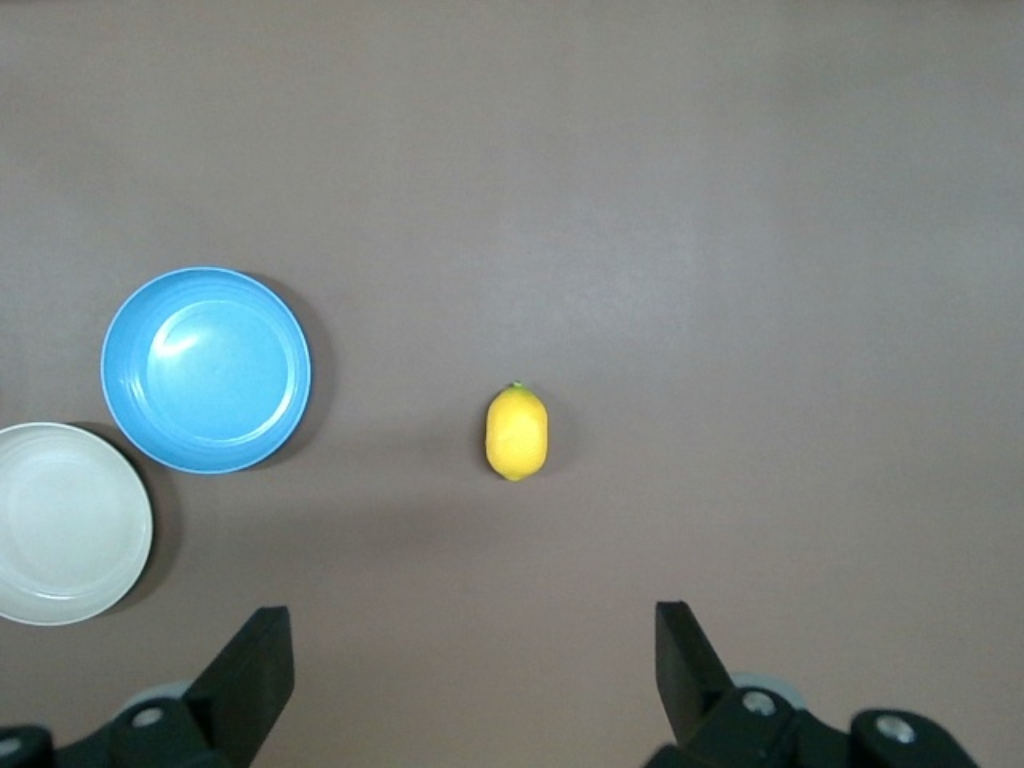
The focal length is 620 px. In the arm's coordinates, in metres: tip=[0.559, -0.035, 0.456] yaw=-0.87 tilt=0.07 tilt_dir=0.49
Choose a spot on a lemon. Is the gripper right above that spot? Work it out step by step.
Lemon: pixel (517, 415)
Spot straight below the gripper: (494, 428)
Offset right in the image: about 0.021 m
Offset up in the image: about 0.012 m
Image right, in the arm's axes = (cos(yaw), sin(yaw)) = (cos(-0.87), sin(-0.87)) = (0.645, -0.764)
Image up, in the arm's axes = (-sin(yaw), cos(yaw)) = (0.764, 0.645)
Move = offset right * image right + offset up * image up = 0.021 * (0.645, -0.764) + 0.012 * (0.764, 0.645) = (0.023, -0.008) m
New position = tip + move = (0.559, -0.035) + (0.023, -0.008) = (0.582, -0.043) m
Distance to move = sqrt(0.023^2 + (-0.008)^2) = 0.024 m
Lined up (within 0.02 m)? 0.024 >= 0.02, so no
